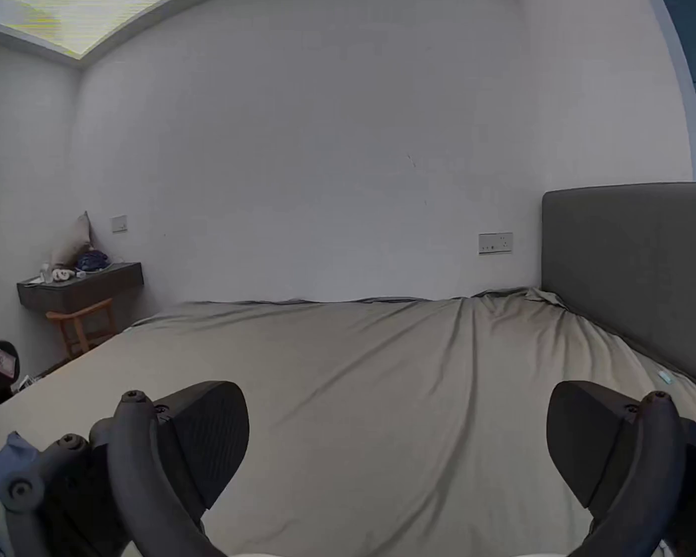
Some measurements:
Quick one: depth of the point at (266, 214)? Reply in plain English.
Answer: Somewhere near 52.1 inches.
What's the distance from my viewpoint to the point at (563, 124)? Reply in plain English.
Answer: 36.1 inches.
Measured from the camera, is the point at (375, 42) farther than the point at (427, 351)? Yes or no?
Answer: Yes
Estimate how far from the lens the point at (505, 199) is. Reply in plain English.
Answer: It's about 45.2 inches away.
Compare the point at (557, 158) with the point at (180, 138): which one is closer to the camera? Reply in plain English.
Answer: It's the point at (557, 158).
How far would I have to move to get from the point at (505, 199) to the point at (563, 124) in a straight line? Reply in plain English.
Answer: Just about 19.1 inches.
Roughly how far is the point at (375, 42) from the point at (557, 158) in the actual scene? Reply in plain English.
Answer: Around 41.3 inches.
